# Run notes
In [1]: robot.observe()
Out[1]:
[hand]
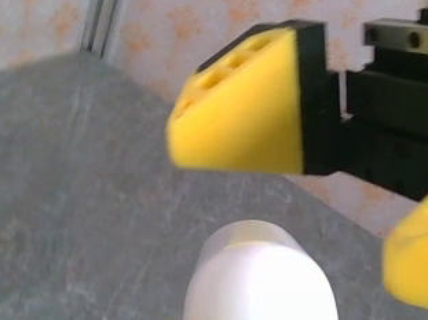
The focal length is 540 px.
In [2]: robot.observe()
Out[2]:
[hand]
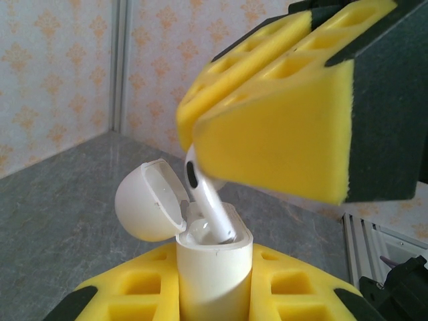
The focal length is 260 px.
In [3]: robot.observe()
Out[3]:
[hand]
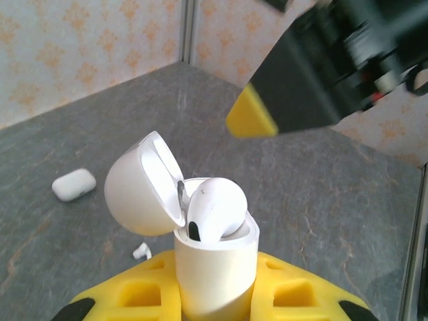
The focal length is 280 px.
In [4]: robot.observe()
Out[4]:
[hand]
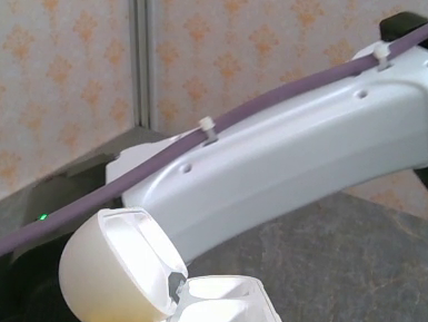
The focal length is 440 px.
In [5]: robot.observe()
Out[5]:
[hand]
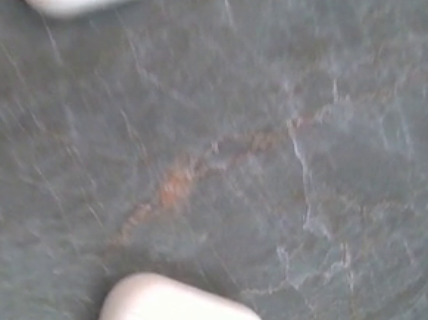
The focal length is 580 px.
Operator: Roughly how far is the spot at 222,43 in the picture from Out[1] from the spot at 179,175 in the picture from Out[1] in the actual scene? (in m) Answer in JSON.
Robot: {"value_m": 0.226}
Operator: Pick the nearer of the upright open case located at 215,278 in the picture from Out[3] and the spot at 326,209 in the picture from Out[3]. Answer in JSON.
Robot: {"value": "upright open case located at 215,278 in the picture from Out[3]"}
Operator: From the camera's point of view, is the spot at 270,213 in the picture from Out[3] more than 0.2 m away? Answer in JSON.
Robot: {"value": true}
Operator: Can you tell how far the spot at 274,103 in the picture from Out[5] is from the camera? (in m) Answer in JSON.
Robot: {"value_m": 0.242}
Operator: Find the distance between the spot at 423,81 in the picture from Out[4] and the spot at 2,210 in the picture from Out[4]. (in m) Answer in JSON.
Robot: {"value_m": 0.655}
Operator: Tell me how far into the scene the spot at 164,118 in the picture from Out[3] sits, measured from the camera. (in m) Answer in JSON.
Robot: {"value_m": 0.626}
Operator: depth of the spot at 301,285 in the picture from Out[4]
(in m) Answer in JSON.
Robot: {"value_m": 0.572}
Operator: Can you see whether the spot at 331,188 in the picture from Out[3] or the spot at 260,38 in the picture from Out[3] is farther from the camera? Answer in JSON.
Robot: {"value": "spot at 260,38 in the picture from Out[3]"}
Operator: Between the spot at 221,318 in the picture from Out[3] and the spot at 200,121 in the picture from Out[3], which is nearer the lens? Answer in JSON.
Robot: {"value": "spot at 221,318 in the picture from Out[3]"}
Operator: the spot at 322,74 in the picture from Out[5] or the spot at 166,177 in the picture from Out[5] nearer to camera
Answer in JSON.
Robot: {"value": "spot at 166,177 in the picture from Out[5]"}
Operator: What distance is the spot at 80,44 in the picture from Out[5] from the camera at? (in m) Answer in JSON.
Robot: {"value_m": 0.198}
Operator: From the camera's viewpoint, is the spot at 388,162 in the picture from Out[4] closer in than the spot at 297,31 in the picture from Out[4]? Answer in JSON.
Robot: {"value": true}
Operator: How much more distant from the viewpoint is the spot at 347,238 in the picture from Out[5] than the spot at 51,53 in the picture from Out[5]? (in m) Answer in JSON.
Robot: {"value_m": 0.059}
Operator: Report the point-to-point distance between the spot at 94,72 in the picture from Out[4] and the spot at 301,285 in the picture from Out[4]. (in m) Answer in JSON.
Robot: {"value_m": 0.559}
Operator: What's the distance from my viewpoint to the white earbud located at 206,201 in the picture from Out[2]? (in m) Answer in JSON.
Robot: {"value_m": 0.071}
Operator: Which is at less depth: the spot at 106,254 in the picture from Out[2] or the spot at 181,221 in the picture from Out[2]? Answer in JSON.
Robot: {"value": "spot at 181,221 in the picture from Out[2]"}
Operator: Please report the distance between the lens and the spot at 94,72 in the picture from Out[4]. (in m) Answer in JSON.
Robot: {"value_m": 0.854}
